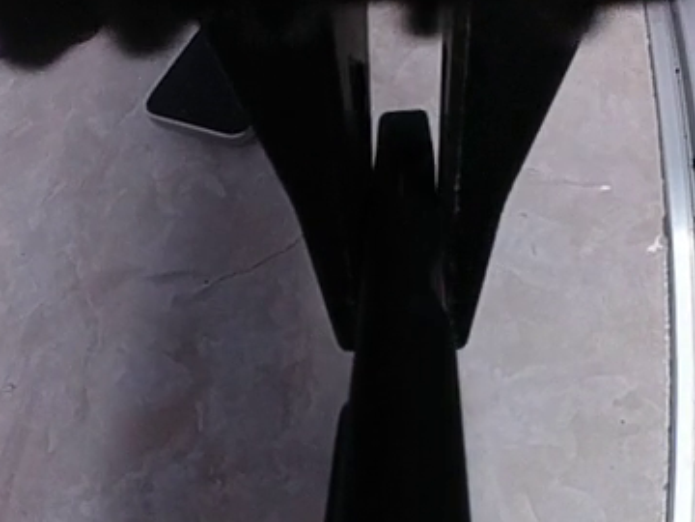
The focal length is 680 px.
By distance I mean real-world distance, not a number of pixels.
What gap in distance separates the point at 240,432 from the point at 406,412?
219mm

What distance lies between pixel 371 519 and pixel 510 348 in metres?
0.215

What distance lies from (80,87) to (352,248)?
1.151 feet

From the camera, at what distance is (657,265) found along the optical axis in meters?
0.260

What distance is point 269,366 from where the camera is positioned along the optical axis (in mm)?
280

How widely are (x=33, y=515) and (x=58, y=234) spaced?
0.145 metres

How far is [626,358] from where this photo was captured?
0.247 meters

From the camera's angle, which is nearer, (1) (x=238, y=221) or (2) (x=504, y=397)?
(2) (x=504, y=397)

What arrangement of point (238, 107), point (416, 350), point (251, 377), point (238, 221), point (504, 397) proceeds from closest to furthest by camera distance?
point (416, 350) < point (504, 397) < point (251, 377) < point (238, 221) < point (238, 107)

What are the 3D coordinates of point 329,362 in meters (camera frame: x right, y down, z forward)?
(-0.008, 0.041, 0.275)

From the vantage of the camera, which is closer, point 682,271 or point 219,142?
point 682,271

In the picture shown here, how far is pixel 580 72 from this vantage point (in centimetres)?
31.0

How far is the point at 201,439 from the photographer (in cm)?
27.3

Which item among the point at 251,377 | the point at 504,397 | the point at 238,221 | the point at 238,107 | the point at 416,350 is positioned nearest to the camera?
the point at 416,350

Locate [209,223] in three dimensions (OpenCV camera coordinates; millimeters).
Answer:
(-65, -18, 319)

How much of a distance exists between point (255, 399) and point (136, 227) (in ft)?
0.373

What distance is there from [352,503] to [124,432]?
252mm

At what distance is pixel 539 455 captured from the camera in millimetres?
239

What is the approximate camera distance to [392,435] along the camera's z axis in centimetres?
6.2

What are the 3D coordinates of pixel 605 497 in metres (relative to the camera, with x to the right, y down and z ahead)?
(0.094, 0.086, 0.227)

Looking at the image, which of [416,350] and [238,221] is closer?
[416,350]

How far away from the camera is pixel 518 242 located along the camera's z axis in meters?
0.279

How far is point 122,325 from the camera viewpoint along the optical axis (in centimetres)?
30.6
